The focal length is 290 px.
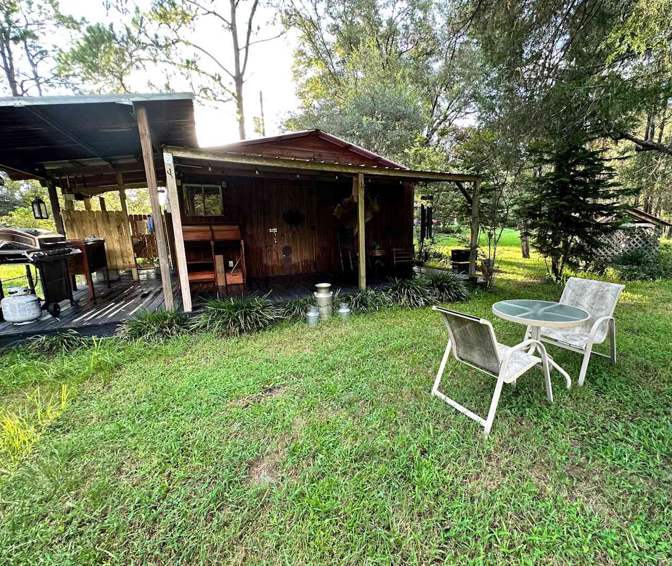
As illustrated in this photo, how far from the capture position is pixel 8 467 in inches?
83.6

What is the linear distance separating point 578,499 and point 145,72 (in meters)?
18.5

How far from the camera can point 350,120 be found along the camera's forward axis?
11.4 m

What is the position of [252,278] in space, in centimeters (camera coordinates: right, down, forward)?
(-219, -13, 763)

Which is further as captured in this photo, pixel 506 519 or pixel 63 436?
pixel 63 436

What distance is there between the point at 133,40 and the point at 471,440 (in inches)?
692

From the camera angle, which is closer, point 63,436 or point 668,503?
point 668,503

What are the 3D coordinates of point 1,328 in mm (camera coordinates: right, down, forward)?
(-4624, 635, 4039)

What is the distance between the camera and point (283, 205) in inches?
305

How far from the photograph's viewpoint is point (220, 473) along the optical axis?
203 cm

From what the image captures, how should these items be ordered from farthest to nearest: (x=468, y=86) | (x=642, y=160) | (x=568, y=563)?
(x=468, y=86)
(x=642, y=160)
(x=568, y=563)

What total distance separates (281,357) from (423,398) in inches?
71.8

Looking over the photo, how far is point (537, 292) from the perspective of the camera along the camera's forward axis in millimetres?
6625

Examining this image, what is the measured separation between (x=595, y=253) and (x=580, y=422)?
23.3 ft

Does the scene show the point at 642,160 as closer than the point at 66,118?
No

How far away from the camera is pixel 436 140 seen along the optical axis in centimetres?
1411

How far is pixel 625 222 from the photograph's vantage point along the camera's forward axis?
6223 mm

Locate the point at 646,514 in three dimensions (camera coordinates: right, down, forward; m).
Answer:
(1.80, 1.34, 1.70)

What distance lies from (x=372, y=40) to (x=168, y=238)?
12.7 m

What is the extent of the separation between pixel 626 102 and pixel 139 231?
10542 mm

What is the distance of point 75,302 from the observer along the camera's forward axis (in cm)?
487

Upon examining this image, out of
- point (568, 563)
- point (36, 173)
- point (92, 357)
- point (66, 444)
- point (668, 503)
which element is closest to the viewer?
point (568, 563)

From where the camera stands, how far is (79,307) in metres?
4.88
